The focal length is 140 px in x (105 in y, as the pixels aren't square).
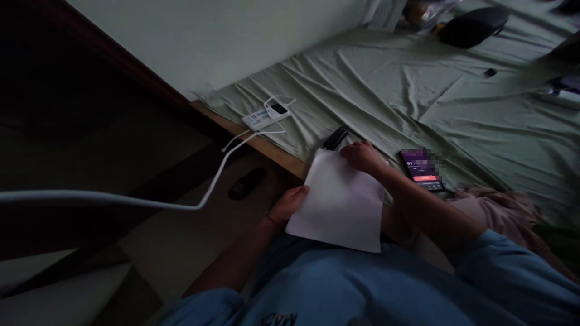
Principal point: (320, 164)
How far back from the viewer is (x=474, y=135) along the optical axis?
47.0 centimetres

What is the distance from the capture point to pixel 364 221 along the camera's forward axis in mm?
317

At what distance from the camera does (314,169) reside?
388 mm

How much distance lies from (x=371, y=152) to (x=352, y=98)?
1.143 ft

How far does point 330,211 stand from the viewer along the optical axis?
0.330 metres

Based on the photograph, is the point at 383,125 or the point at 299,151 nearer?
the point at 299,151

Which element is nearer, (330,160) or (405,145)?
(330,160)

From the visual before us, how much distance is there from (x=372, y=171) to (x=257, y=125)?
39.2cm

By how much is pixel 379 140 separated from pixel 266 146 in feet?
1.175

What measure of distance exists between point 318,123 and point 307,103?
126mm

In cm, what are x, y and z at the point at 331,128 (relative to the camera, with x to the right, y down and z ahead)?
(3.8, -15.9, 47.2)

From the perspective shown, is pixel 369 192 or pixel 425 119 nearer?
pixel 369 192

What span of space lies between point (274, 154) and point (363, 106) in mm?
390

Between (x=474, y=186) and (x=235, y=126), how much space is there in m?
0.750

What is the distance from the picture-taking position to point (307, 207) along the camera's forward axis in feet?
1.130

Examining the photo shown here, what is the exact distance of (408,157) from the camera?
16.44 inches

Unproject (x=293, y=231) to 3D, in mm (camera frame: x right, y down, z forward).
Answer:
(-61, 197, 321)

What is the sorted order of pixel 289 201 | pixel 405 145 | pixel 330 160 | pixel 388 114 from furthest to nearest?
pixel 388 114
pixel 405 145
pixel 330 160
pixel 289 201

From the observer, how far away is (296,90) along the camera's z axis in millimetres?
550

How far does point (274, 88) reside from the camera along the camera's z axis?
1.840 ft

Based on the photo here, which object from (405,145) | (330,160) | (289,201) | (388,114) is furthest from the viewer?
(388,114)

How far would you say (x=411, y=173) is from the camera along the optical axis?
1.317ft

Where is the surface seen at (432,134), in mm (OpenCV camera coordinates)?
(373, -134, 468)
